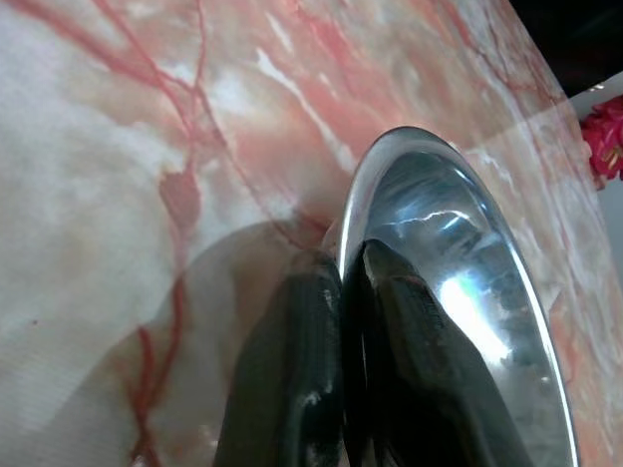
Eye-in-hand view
- In the actual world, point column 186, row 13 is how far from point column 223, row 162? Report lengths in centimetres. Number only.
= 6.6
- Report the point-to-point distance between point column 258, row 227 and point column 517, row 115. Report lengths in centimetres. Number only.
= 44.4
- Can you tell how far point column 177, row 214 is from the camera? Report lengths in centimetres. Number only.
= 12.5
- hey which is further back, point column 517, row 115 or point column 258, row 227
= point column 517, row 115
- For this image, is point column 210, row 33 less than 31cm away from the camera? Answer yes or no.
= Yes
- What distance separates point column 223, row 162 from the camera? Report lengths in centimetres. Number only.
= 14.5
- Please determine how far apart point column 564, row 219 and point column 210, row 33 are. Report lengths in centimetres. Number only.
= 45.9
